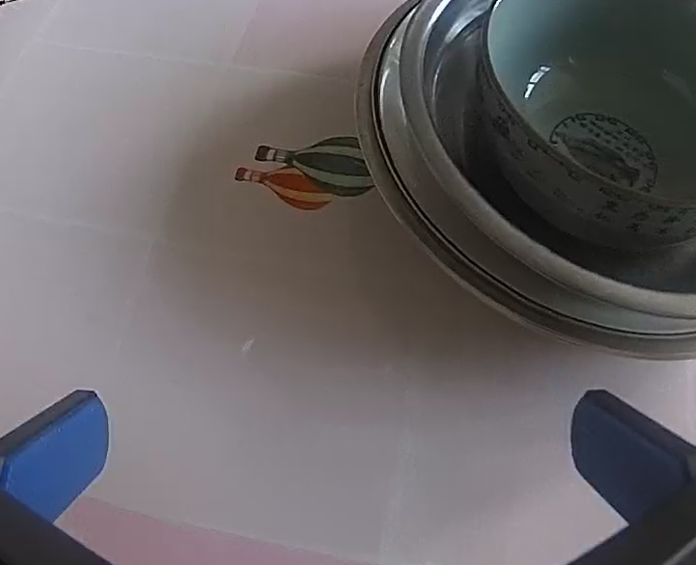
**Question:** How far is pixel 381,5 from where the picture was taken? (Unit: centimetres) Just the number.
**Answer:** 34.0

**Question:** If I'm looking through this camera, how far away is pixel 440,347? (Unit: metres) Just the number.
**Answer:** 0.247

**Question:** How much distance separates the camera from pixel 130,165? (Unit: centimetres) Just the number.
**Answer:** 28.1

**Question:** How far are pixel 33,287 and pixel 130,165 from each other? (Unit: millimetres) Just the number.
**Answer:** 66

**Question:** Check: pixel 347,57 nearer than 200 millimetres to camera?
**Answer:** No.

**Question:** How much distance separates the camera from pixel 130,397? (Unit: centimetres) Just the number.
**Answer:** 23.2

